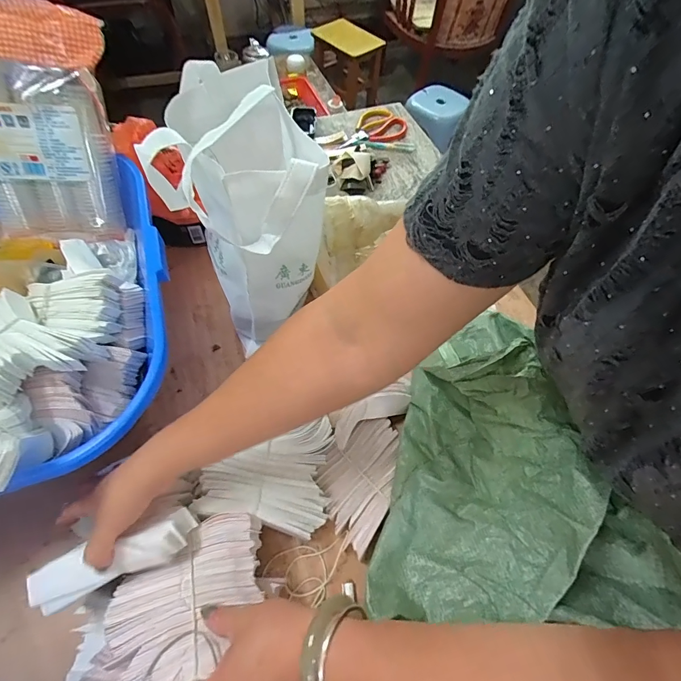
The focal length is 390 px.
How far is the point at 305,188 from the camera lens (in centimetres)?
35.9

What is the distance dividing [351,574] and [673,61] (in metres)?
0.528

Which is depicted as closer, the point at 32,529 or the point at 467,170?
the point at 467,170

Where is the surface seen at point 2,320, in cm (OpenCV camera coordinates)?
(-36.7, -2.2, 42.1)

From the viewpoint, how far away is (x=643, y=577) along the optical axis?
0.435 meters

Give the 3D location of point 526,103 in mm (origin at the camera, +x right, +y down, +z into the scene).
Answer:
(88, -112, 184)

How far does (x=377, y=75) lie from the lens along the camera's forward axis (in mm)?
2082

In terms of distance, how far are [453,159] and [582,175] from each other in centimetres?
7.0

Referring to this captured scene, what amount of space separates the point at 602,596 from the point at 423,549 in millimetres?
202

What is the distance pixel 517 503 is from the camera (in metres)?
0.454

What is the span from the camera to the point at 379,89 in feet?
6.899

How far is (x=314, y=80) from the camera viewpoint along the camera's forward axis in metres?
1.534

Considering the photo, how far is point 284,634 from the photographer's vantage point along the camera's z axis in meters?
0.299

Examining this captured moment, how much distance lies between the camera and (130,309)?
50.2 centimetres

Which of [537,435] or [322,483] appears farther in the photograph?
[322,483]

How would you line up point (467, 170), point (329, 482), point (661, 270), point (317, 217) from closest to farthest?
point (661, 270), point (467, 170), point (317, 217), point (329, 482)

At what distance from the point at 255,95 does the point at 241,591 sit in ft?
1.642

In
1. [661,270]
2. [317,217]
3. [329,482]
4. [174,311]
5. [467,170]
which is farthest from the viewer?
[174,311]

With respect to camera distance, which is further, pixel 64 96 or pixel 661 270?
pixel 64 96

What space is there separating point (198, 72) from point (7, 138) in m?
0.298

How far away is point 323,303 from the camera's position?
0.318m

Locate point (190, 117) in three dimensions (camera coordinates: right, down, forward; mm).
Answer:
(-176, -261, 452)

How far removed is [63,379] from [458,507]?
496 millimetres
